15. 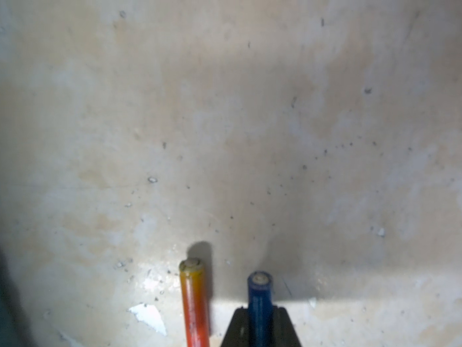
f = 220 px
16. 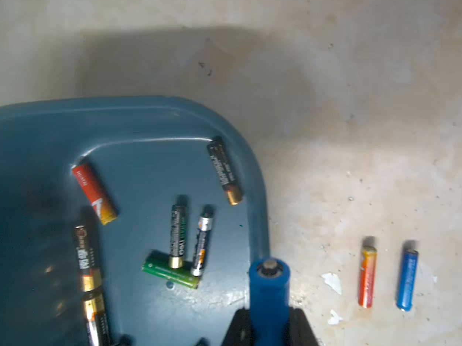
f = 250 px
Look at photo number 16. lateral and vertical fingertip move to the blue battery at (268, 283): 0 in to the right, 1 in up
